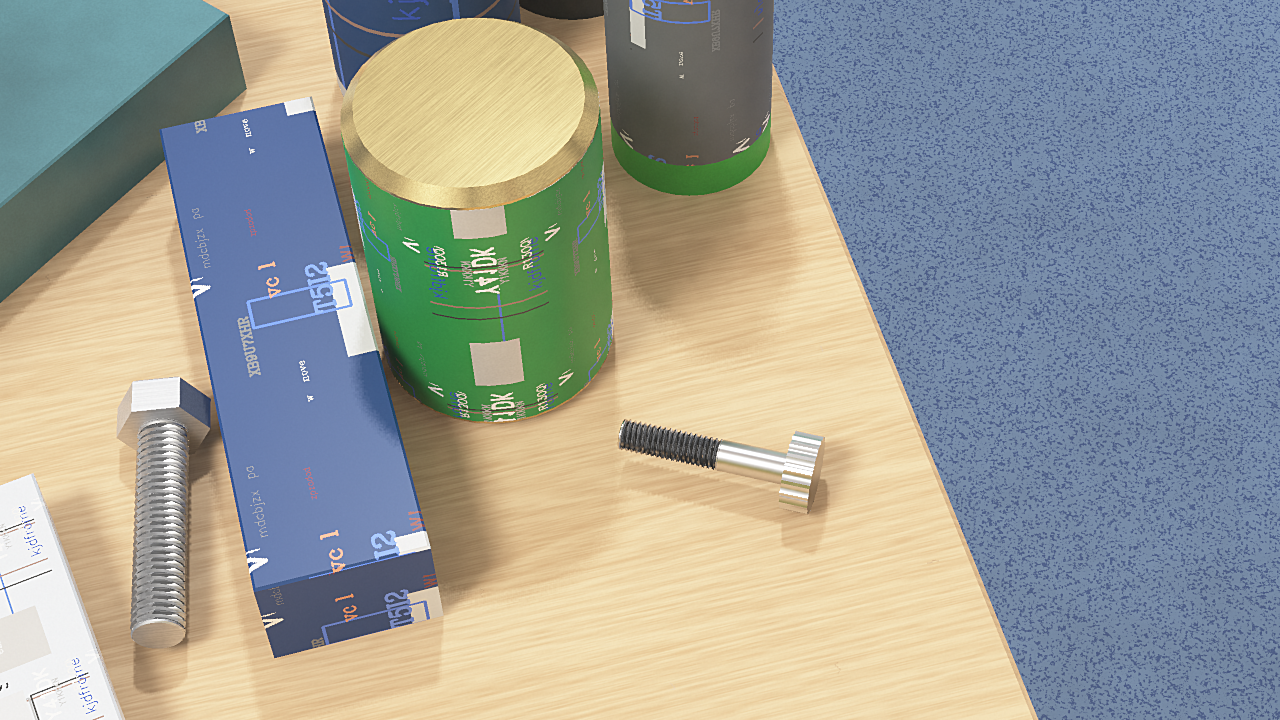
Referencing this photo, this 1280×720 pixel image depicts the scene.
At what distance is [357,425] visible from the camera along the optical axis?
2.197 feet

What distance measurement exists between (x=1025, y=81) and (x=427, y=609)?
127.0cm

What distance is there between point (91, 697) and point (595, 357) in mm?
185

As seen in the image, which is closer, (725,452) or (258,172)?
(725,452)

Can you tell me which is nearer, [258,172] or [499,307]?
[499,307]

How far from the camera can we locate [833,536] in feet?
2.255

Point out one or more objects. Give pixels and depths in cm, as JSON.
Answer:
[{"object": "bolt", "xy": [161, 500], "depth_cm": 67.8}]

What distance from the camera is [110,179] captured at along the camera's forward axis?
30.19 inches

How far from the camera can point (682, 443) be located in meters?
0.690

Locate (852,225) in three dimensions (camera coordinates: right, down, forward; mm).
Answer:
(163, -103, 1759)

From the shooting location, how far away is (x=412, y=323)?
68.1 centimetres

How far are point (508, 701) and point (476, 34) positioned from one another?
19.3 cm

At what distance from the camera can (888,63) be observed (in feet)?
6.109

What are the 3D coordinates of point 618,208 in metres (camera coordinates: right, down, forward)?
(-0.007, -0.051, 0.768)

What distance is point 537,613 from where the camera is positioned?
67.4 cm

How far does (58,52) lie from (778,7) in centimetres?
119.4

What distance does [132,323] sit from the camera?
0.745 metres

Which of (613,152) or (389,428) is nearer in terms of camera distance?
(389,428)
